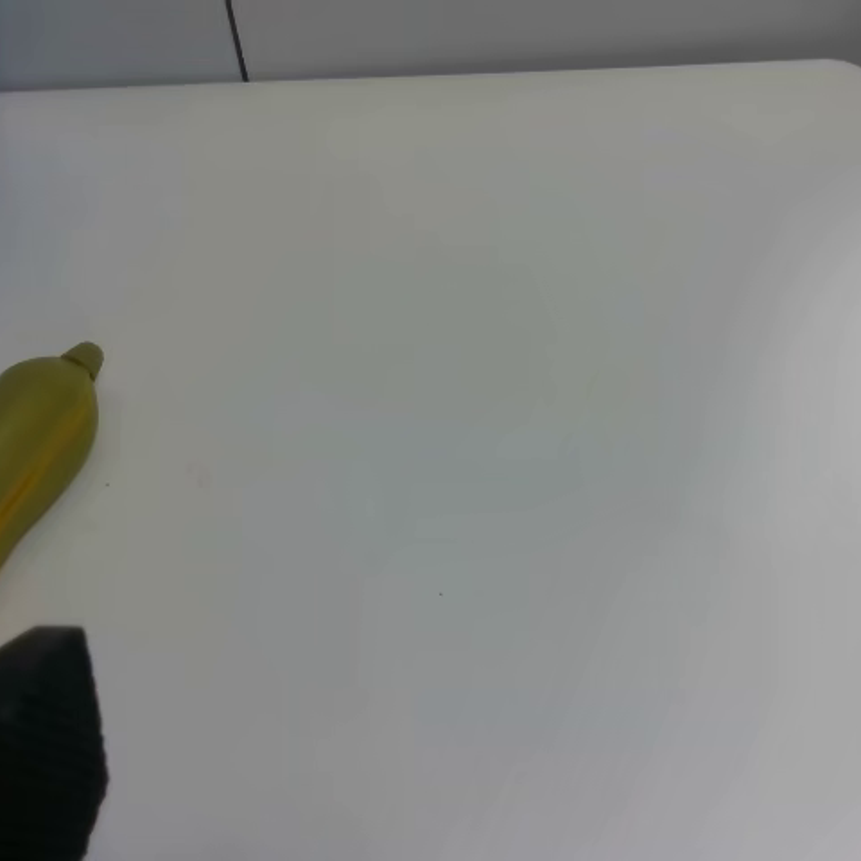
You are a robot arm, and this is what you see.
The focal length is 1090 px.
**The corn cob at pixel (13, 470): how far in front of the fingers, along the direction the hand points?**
31.8 centimeters

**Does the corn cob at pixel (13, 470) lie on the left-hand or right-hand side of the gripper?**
left

